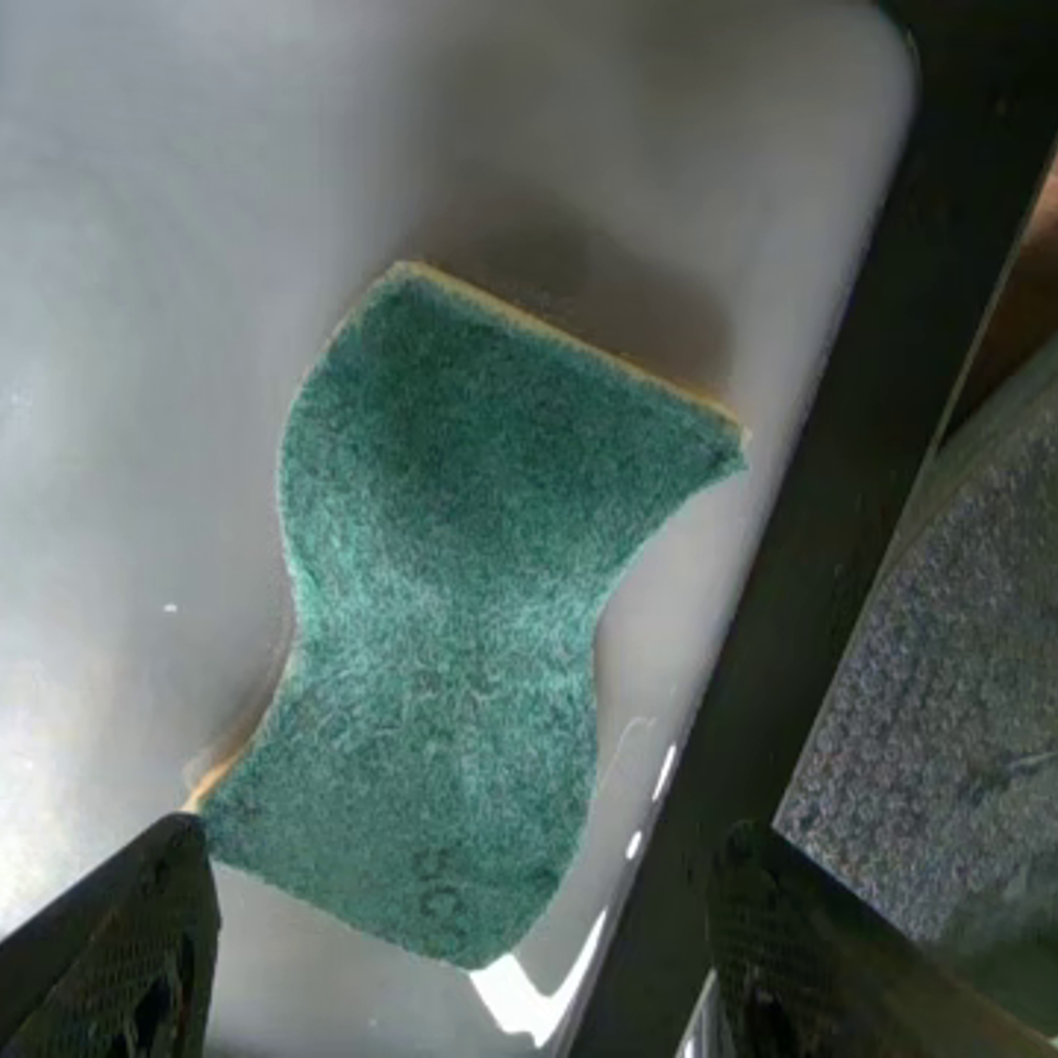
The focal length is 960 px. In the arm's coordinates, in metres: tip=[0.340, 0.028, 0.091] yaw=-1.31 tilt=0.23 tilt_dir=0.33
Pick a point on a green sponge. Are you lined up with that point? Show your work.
Green sponge: at (492, 456)
Where the gripper would land: (464, 637)
Gap right in the picture: about 0.005 m
Gap up in the picture: about 0.031 m
Picture right, in the arm's axes = (cos(yaw), sin(yaw)) = (cos(-1.31), sin(-1.31)) = (0.258, -0.966)
Picture up, in the arm's axes = (-sin(yaw), cos(yaw)) = (0.966, 0.258)
Move = gap right * picture right + gap up * picture up = 0.005 * (0.258, -0.966) + 0.031 * (0.966, 0.258) = (0.031, 0.003) m
New position = tip + move = (0.340, 0.028) + (0.031, 0.003) = (0.371, 0.031) m
Distance to move = sqrt(0.031^2 + 0.003^2) = 0.031 m
Lined up (within 0.02 m)? 0.031 >= 0.02, so no
